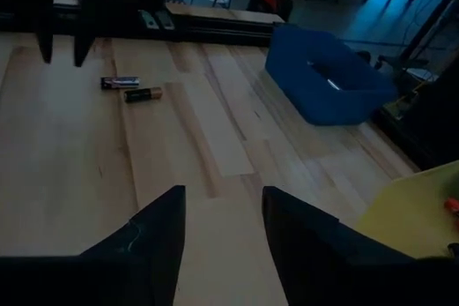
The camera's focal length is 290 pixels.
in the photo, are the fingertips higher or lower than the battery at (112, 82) lower
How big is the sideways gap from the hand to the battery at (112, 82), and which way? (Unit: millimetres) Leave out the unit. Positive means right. -119
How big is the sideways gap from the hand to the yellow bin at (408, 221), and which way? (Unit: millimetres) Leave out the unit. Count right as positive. 224
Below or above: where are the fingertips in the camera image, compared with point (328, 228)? above
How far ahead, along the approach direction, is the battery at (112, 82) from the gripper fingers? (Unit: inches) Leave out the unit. 11.0
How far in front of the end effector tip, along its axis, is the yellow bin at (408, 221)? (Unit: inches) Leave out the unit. 6.7
